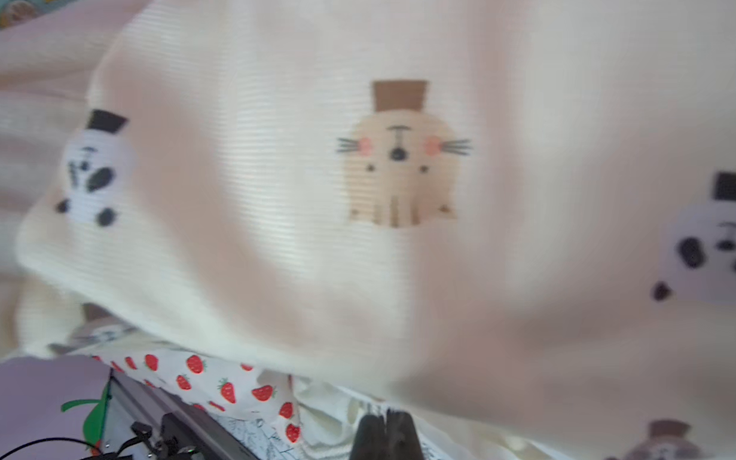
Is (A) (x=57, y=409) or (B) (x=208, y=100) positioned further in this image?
(A) (x=57, y=409)

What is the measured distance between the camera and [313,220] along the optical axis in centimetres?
10.2

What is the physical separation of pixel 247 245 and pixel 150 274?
0.024 m

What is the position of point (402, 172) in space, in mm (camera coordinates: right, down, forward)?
(9, -13, 97)

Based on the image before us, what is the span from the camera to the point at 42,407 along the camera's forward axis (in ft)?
2.056

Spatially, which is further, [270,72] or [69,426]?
[69,426]

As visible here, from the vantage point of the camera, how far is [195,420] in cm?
48.0

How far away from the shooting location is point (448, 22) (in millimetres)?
92

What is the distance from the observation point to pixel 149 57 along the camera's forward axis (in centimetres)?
11.4

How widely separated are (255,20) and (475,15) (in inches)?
2.18

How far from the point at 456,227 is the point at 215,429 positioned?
0.461 metres

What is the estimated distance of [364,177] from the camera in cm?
9.9

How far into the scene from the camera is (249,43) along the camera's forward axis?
0.103 m

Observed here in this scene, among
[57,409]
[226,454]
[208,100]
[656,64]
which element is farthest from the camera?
[57,409]

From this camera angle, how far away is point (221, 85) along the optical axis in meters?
0.106

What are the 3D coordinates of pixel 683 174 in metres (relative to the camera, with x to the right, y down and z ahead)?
(0.072, -0.012, 0.089)

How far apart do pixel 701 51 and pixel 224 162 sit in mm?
112

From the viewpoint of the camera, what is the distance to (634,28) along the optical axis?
0.083 m

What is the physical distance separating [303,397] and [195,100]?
0.957ft

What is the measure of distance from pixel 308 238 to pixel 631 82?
8.1 centimetres

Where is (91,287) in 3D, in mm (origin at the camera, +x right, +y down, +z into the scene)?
(-71, 14, 107)

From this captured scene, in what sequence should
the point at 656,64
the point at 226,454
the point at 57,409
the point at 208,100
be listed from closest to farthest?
1. the point at 656,64
2. the point at 208,100
3. the point at 226,454
4. the point at 57,409
